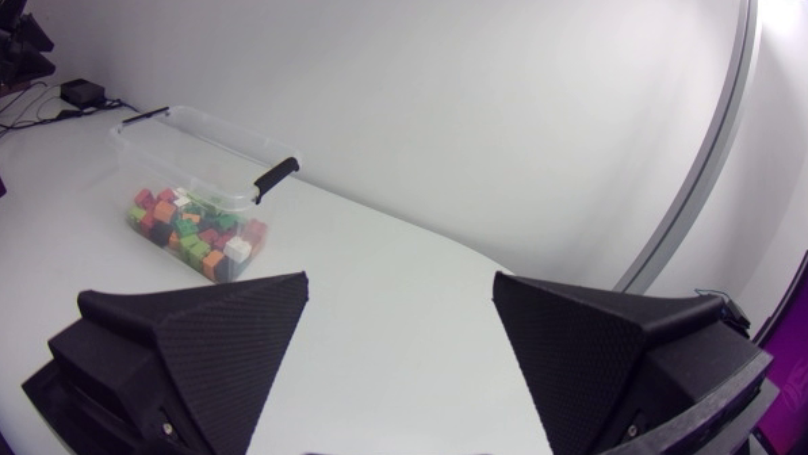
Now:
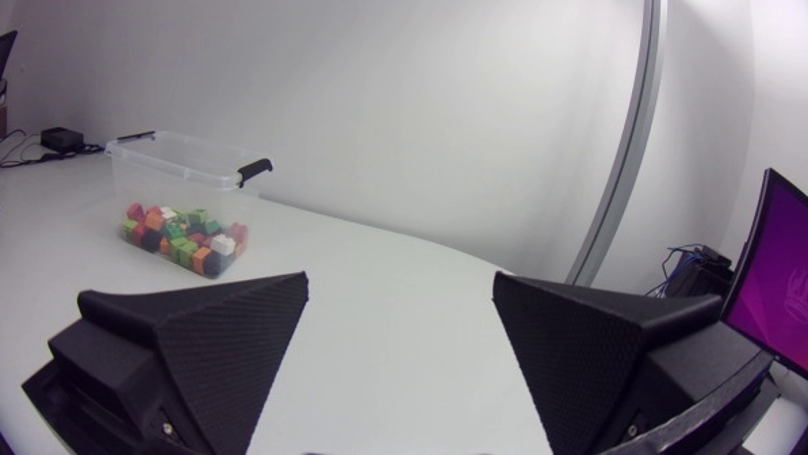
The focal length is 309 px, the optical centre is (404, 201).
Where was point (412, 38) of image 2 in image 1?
[477, 18]
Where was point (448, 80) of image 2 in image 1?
[513, 73]
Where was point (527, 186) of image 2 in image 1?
[576, 201]
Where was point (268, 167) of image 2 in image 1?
[295, 168]
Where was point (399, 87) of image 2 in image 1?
[457, 73]
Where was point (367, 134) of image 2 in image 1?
[413, 121]
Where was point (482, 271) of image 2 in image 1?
hidden
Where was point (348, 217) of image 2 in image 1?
[381, 205]
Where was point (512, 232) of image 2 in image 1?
[550, 245]
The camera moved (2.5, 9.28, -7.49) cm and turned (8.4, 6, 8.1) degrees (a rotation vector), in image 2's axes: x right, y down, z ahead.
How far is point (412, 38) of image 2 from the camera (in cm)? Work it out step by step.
Match in image 1: (477, 18)
Lens distortion: too large to triangulate
Estimated depth: about 69.6 cm
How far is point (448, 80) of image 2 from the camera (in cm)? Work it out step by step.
Match in image 1: (513, 73)
Lens distortion: too large to triangulate
Estimated depth: about 73.4 cm
